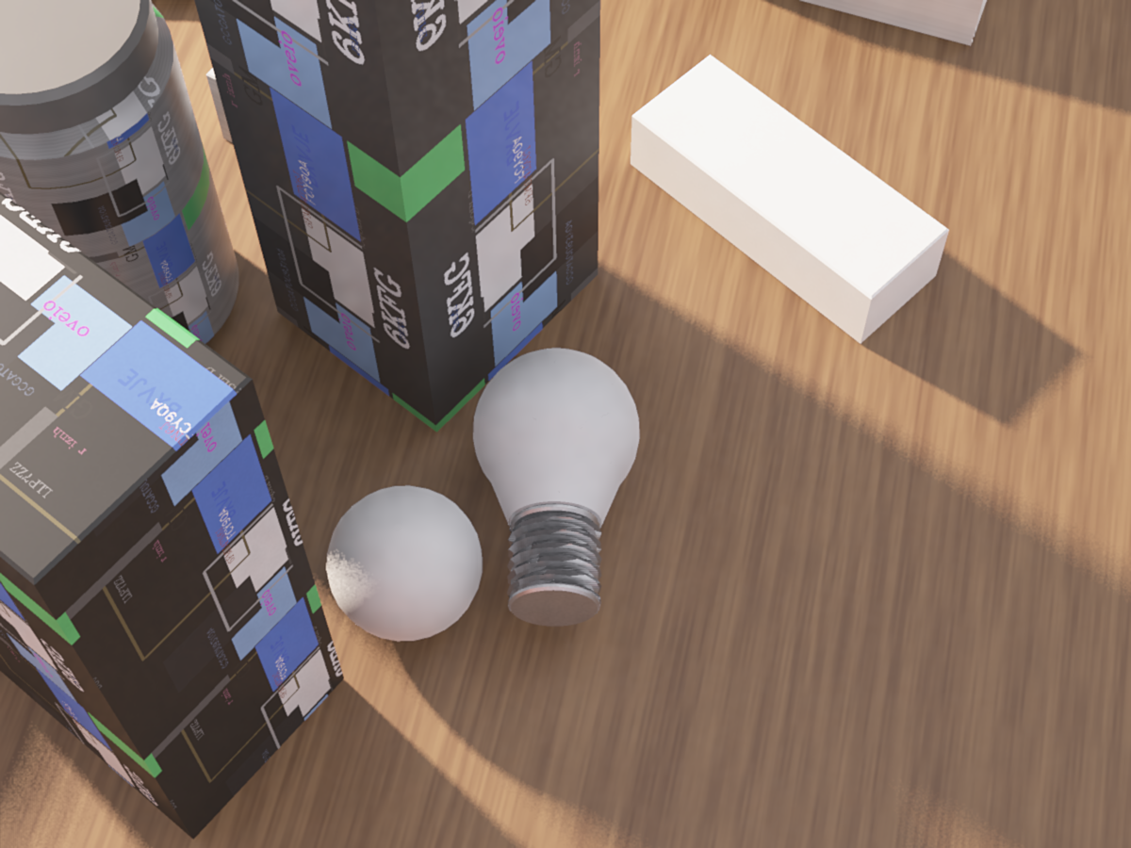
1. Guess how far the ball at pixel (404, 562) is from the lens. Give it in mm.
470 millimeters, roughly.
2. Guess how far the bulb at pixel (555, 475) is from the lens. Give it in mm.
485 millimeters, roughly.
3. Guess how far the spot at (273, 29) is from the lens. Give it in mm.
422 millimeters, roughly.
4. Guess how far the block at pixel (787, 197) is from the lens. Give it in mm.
549 millimeters, roughly.
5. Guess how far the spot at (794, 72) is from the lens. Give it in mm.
609 millimeters, roughly.
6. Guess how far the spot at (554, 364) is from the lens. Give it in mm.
495 millimeters, roughly.
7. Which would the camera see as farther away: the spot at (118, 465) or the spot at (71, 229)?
Probably the spot at (71, 229).
